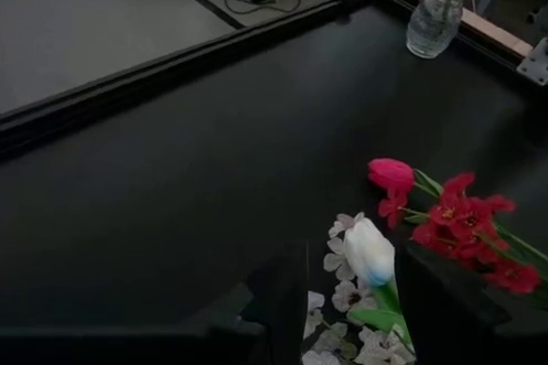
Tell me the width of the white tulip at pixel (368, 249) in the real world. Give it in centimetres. 3.1 cm
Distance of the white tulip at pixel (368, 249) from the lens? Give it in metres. 0.250 m
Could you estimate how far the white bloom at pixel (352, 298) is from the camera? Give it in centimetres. 27.4 cm
